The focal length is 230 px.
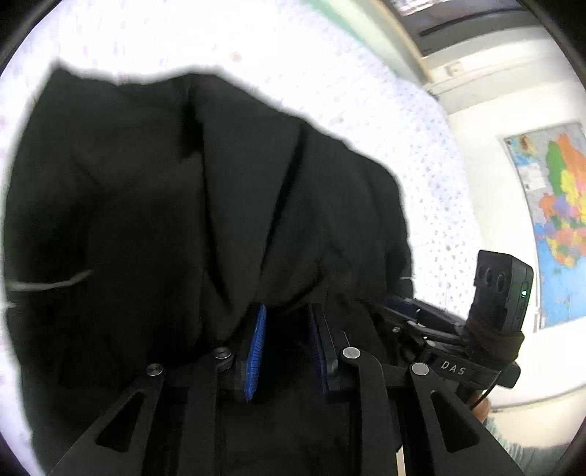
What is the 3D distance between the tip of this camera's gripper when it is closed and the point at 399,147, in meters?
0.593

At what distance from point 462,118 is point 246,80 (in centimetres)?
106.7

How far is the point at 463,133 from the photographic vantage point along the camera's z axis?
0.781 m

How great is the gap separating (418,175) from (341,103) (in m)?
0.352

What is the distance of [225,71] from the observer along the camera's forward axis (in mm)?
193

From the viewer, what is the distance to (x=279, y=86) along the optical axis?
251 millimetres

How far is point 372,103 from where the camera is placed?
0.475 m

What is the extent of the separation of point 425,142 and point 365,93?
1.029 ft

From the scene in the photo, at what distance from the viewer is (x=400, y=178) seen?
493 millimetres

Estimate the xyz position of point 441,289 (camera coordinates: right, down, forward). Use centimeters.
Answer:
(45.9, 12.1, 55.8)

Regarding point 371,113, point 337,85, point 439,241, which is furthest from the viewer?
point 439,241

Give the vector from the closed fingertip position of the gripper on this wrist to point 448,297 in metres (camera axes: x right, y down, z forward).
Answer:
(0.495, 0.118, 0.432)

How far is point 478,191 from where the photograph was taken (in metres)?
0.766

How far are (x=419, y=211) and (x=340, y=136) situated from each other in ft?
1.137

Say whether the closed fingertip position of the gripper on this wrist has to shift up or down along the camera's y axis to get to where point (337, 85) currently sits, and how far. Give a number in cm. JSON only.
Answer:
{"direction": "up", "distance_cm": 37.7}

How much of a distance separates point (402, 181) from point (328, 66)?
1.088 ft

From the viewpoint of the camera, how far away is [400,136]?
55.1 centimetres

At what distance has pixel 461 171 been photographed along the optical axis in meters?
0.666

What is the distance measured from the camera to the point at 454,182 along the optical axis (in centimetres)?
62.0

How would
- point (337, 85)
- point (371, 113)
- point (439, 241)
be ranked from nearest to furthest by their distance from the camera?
point (337, 85) → point (371, 113) → point (439, 241)

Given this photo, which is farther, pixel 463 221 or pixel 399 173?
pixel 463 221

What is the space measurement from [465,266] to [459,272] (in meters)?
0.041

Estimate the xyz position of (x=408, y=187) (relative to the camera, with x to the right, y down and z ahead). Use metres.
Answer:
(0.314, -0.159, 0.516)

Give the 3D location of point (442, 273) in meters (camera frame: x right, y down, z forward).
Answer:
(0.450, 0.073, 0.550)

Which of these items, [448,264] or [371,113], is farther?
[448,264]

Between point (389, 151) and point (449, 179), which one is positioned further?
point (449, 179)
